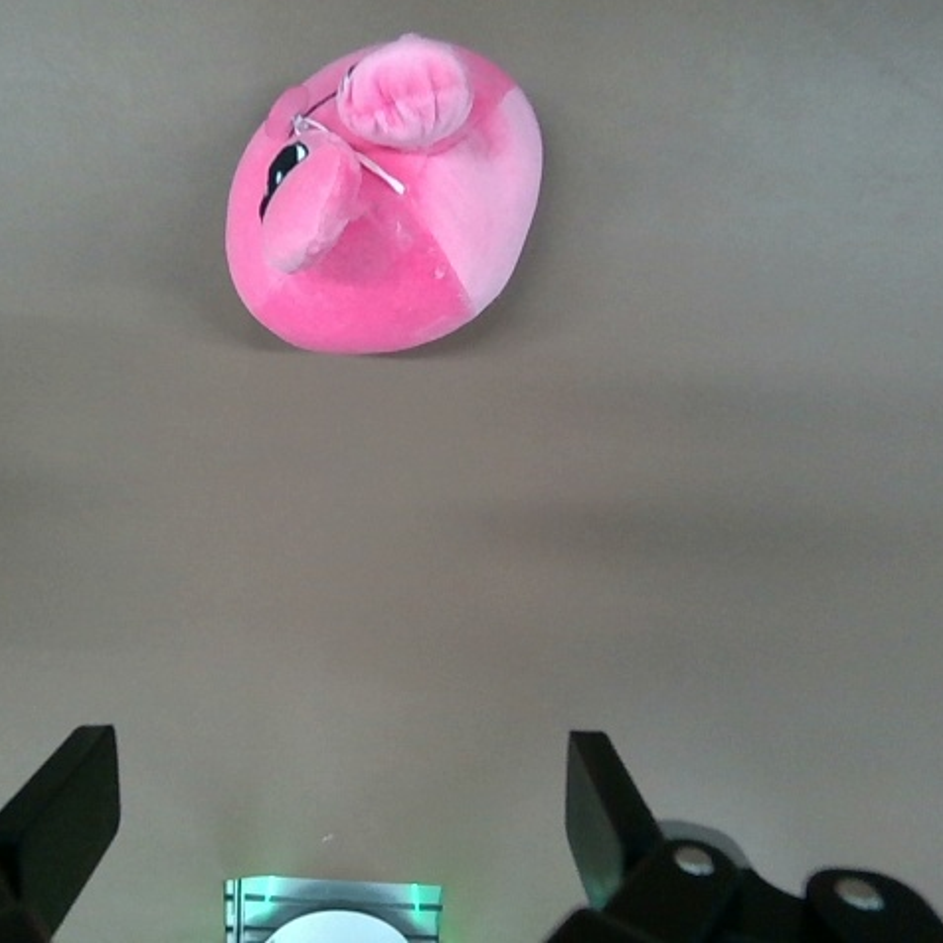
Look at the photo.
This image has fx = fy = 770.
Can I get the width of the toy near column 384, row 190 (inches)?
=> 6.0 in
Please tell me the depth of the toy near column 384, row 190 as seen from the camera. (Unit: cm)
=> 34.4 cm
